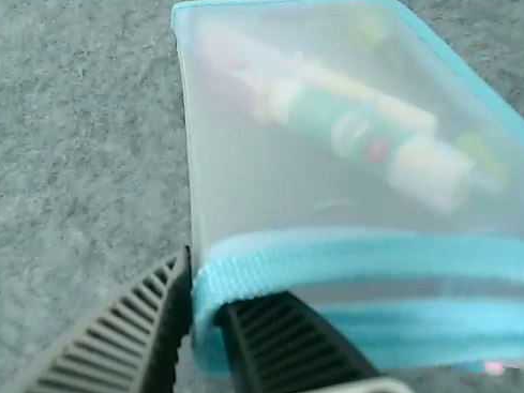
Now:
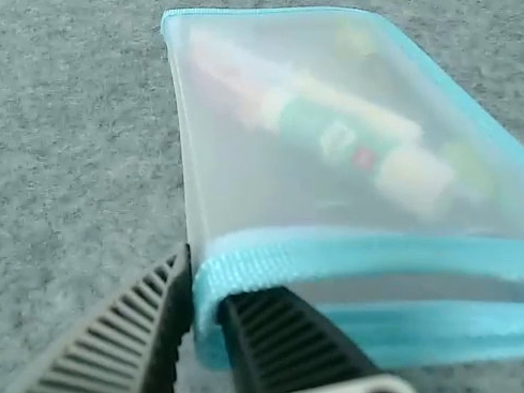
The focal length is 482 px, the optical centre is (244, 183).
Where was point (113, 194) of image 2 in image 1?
[8, 242]
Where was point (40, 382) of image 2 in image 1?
on the gripper
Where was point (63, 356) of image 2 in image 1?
on the gripper
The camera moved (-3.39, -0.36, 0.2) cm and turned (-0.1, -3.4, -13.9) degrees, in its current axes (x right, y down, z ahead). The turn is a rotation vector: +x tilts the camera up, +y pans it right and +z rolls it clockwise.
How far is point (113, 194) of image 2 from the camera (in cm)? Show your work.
Same point in image 1: (8, 242)
Lens distortion: small
With the camera's turn undone = (8, 242) rotated by (0.1, 3.4, 13.9) degrees = (35, 186)
Parallax in x = 35 - 113 = -78 px
Pixels from centre = 35 - 244 = -209 px
Depth = (focal length * move right - pixels from centre * move ahead) / parallax = (482 * (-3.39) - (-209) * 0.2) / (-78) = (-1633.98 - (-41.8)) / (-78) = -1592.18 / (-78) = 20.4 cm
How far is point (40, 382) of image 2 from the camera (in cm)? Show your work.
Same point in image 1: it moves with the camera, so can't triangulate
Depth by eye ≈ 8.3 cm
